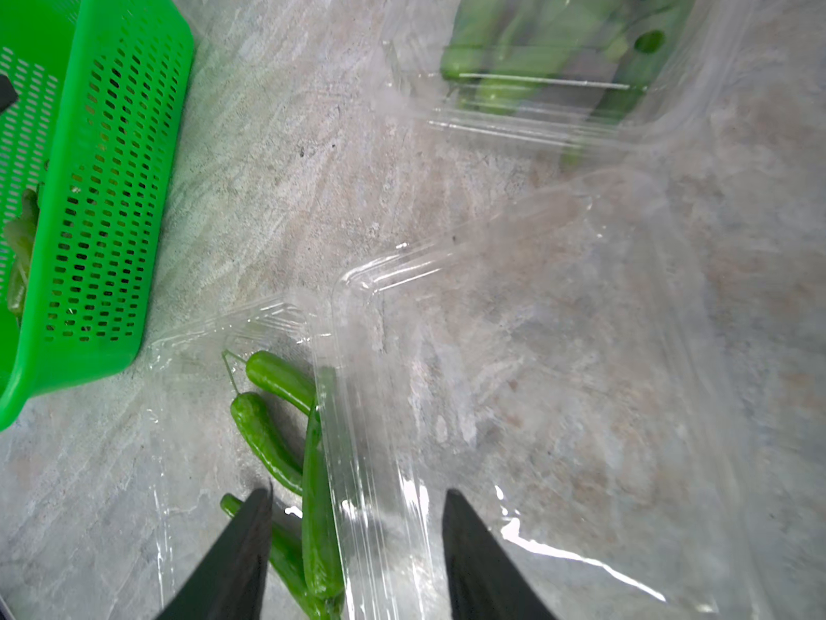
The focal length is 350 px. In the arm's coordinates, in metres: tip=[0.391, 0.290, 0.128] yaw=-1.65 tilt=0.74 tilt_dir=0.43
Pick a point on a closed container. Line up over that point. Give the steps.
Closed container: at (549, 68)
Going straight down, the gripper lands at: (445, 437)
Offset right in the picture ≈ 0.060 m
Offset up in the picture ≈ 0.163 m
Picture right, in the arm's axes = (cos(yaw), sin(yaw)) = (cos(-1.65), sin(-1.65)) = (-0.079, -0.997)
Picture up, in the arm's axes = (-sin(yaw), cos(yaw)) = (0.997, -0.079)
Move = offset right * picture right + offset up * picture up = 0.060 * (-0.079, -0.997) + 0.163 * (0.997, -0.079) = (0.158, -0.073) m
Target = tip + move = (0.391, 0.290) + (0.158, -0.073) = (0.549, 0.217) m
Length of the move = sqrt(0.158^2 + (-0.073)^2) = 0.174 m
Lined up to begin with (within 0.02 m)? 0.174 >= 0.02, so no
